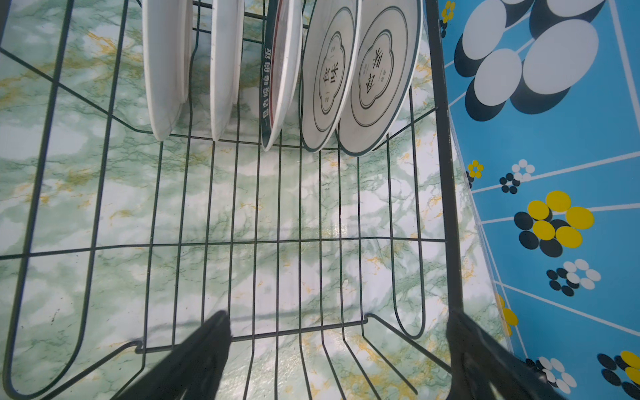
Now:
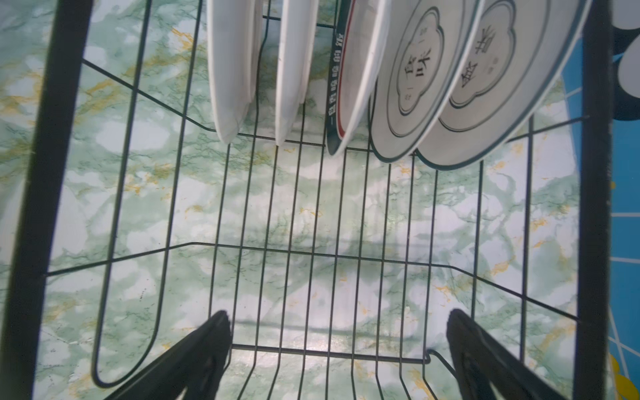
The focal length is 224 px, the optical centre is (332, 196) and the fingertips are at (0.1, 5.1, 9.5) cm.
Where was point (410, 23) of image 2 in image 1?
[324, 43]
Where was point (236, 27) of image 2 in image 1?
[168, 34]
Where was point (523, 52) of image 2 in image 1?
[398, 66]
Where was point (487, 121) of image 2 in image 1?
[382, 116]
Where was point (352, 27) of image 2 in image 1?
[277, 43]
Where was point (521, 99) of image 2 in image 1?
[397, 99]
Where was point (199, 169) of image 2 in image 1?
[127, 173]
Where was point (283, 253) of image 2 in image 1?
[226, 247]
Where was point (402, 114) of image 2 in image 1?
[324, 113]
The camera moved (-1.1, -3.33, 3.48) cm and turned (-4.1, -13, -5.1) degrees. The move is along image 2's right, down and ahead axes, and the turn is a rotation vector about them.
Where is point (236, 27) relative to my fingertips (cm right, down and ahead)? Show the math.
Same point in image 1: (168, 34)
Lens distortion: small, but non-square pixels can throw off triangulation
Depth by eye ≈ 14.9 cm
Right of the camera ≈ -6.4 cm
Down from the camera ≈ -10.5 cm
From the fingertips = (right, down, depth) - fingertips = (-6.4, -10.5, 14.9) - (0.1, 5.1, 9.5) = (-6.5, -15.6, 5.4) cm
Between the fingers? no
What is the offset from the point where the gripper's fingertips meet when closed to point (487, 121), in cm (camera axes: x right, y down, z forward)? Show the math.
Same point in image 1: (382, 116)
Lens distortion: small
Without the rotation = (382, 116) rotated by (4.1, 13, 5.1) degrees = (451, 97)
Shift in x = 451 - 487 = -36 px
Pixels from centre = 451 - 332 = 119 px
Depth = (focal length · move right - pixels from centre · move ahead) / shift = (224 · (-1.1) - 119 · 3.48) / (-36) = (-246.4 - 414.12) / (-36) = -660.52 / (-36) = 18.3 cm
Right of the camera ≈ 12.6 cm
Down from the camera ≈ -5.7 cm
From the fingertips = (right, down, depth) - fingertips = (12.6, -5.7, 18.3) - (0.1, 5.1, 9.5) = (12.5, -10.8, 8.8) cm
Between the fingers? no
